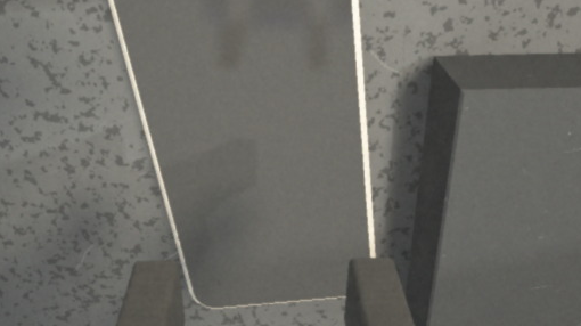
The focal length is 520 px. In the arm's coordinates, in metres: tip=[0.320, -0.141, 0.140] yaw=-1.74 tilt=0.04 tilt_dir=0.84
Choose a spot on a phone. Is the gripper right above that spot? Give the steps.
Phone: pixel (248, 81)
Spot straight below the gripper: (270, 124)
Gap right in the picture: about -0.007 m
Gap up in the picture: about 0.015 m
Picture right, in the arm's axes = (cos(yaw), sin(yaw)) = (cos(-1.74), sin(-1.74)) = (-0.168, -0.986)
Picture up, in the arm's axes = (-sin(yaw), cos(yaw)) = (0.986, -0.168)
Move = gap right * picture right + gap up * picture up = -0.007 * (-0.168, -0.986) + 0.015 * (0.986, -0.168) = (0.016, 0.004) m
Target = tip + move = (0.320, -0.141) + (0.016, 0.004) = (0.336, -0.137) m
Length of the move = sqrt(0.016^2 + 0.004^2) = 0.016 m
Lined up (within 0.02 m)? 0.016 < 0.02, so yes
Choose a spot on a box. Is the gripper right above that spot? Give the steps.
Box: pixel (521, 217)
Spot straight below the gripper: (270, 124)
Gap right in the picture: about 0.079 m
Gap up in the picture: about -0.022 m
Picture right, in the arm's axes = (cos(yaw), sin(yaw)) = (cos(-1.74), sin(-1.74)) = (-0.168, -0.986)
Picture up, in the arm's axes = (-sin(yaw), cos(yaw)) = (0.986, -0.168)
Move = gap right * picture right + gap up * picture up = 0.079 * (-0.168, -0.986) + (-0.022) * (0.986, -0.168) = (-0.035, -0.074) m
Target = tip + move = (0.320, -0.141) + (-0.035, -0.074) = (0.285, -0.215) m
Length of the move = sqrt((-0.035)^2 + (-0.074)^2) = 0.082 m
Lined up (within 0.02 m)? 0.082 >= 0.02, so no
